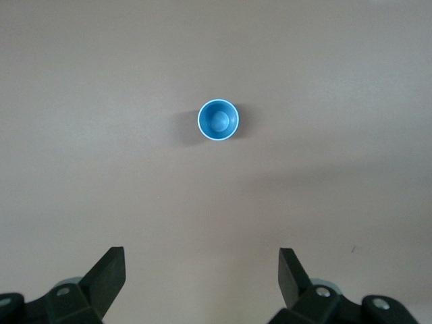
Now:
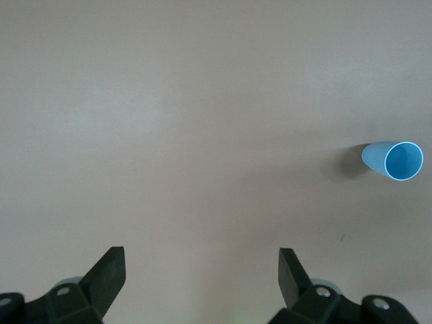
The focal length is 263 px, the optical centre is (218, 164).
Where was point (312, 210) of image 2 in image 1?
[322, 221]
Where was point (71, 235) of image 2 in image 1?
[85, 245]
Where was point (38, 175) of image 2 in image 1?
[54, 186]
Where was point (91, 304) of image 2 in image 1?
on the gripper
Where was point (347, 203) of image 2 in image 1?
[357, 214]
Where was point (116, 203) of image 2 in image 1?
[129, 214]
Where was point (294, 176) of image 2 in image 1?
[304, 187]
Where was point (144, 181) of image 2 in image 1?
[157, 193]
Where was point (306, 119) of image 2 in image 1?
[316, 131]
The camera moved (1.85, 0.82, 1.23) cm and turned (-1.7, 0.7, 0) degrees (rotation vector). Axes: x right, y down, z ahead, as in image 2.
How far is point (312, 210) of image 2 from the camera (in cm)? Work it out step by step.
Same point in image 1: (322, 221)
Lens distortion: small
Corrected for the turn = (322, 221) rotated by (1.7, -0.7, 0) degrees = (318, 213)
Parallax in x = 318 − 312 = 6 px, too small to triangulate
Estimated depth ≈ 63.1 cm
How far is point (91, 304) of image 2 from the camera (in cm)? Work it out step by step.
Same point in image 1: it moves with the camera, so can't triangulate
Estimated depth ≈ 11.5 cm
